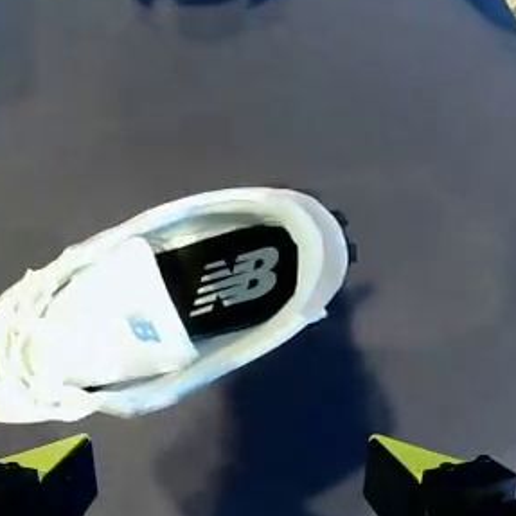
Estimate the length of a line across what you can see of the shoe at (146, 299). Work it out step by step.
Physical span ≈ 9.2 cm
Edge pixels: (111, 226), (190, 392)
Span in the image = √((190 - 111)² + (392 - 226)²) = 184 px
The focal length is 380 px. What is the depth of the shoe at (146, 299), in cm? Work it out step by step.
Depth = focal length · physical span / span in the image = 380 · 9.2 / 184 = 19.0 cm
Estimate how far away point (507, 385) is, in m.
0.26
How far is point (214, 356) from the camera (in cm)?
18.3
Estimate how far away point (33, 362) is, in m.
0.18
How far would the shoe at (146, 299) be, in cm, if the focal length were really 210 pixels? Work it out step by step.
Depth = focal length · physical span / span in the image = 210 · 9.2 / 184 = 10.5 cm
